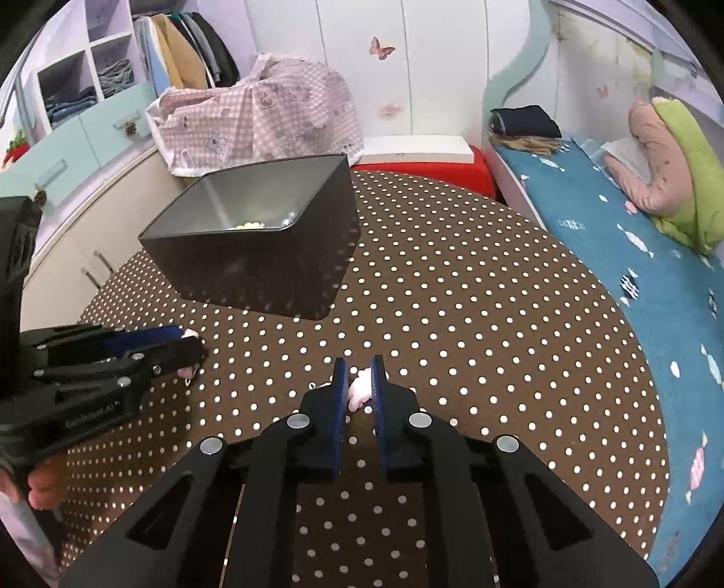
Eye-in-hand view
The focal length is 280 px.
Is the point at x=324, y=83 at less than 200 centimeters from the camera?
yep
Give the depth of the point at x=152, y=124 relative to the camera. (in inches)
approximately 25.3 inches
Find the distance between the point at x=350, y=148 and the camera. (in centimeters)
approximately 112.1 centimeters
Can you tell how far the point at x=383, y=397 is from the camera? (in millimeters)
approximately 90 millimeters
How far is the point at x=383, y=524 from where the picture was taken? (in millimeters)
approximately 93 millimeters
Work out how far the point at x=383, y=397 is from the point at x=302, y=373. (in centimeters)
approximately 7.2 centimeters
